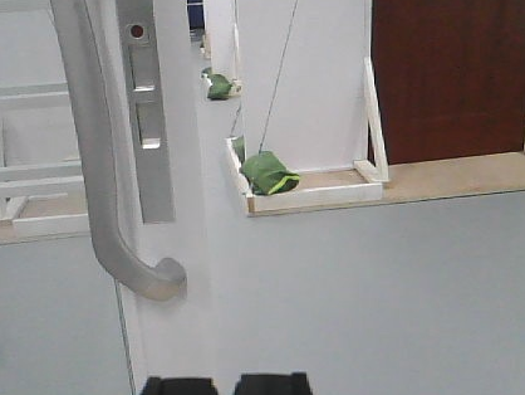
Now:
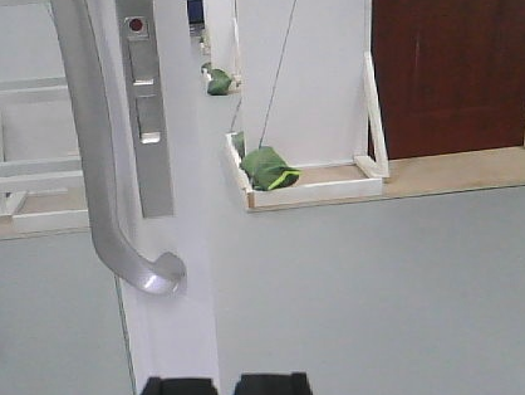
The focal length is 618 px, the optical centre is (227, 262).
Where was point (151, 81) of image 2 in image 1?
[151, 86]
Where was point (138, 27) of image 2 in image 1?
[139, 33]
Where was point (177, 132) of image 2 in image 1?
[177, 137]
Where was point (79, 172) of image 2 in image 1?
[80, 178]
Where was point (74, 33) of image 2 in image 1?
[75, 39]
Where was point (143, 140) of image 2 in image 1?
[144, 145]
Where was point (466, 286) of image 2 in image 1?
[466, 291]
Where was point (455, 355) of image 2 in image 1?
[455, 360]
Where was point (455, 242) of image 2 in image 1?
[455, 247]
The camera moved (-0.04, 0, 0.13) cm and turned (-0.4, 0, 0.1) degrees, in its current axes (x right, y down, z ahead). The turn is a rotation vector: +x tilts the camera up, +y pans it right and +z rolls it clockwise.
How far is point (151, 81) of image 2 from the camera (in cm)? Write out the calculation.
In image 1: (151, 86)
Lens distortion: small
With the camera's turn undone = (151, 86) rotated by (0.4, 0, -0.1) degrees = (151, 81)
Parallax in x = 151 − 151 = 0 px, too small to triangulate
Depth ≈ 46.5 cm
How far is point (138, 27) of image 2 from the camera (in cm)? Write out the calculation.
In image 1: (139, 33)
Lens distortion: small
With the camera's turn undone = (139, 33) rotated by (0.4, 0, -0.1) degrees = (138, 28)
Parallax in y = 28 − 27 = 1 px, too small to triangulate
Depth ≈ 44.7 cm
